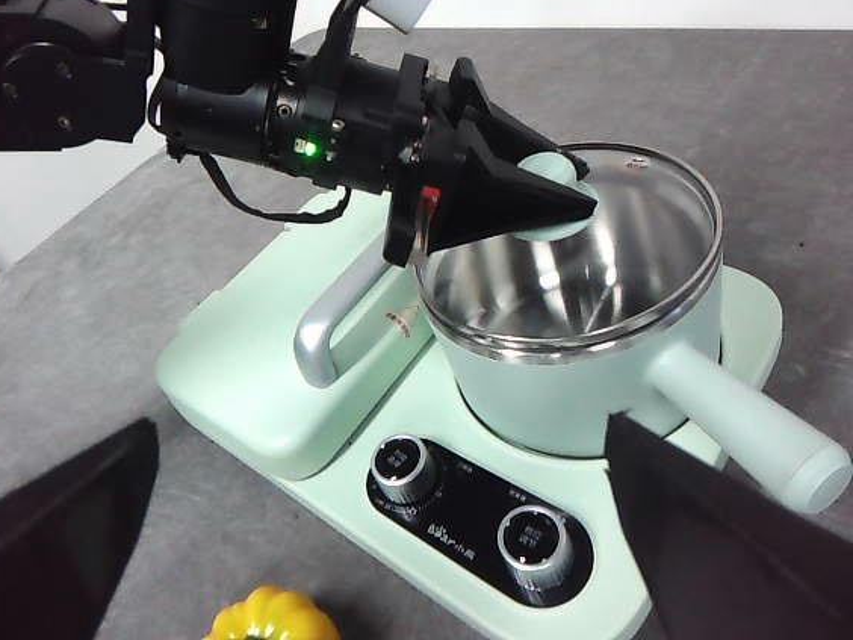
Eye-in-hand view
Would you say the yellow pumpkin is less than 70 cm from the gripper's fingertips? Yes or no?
Yes
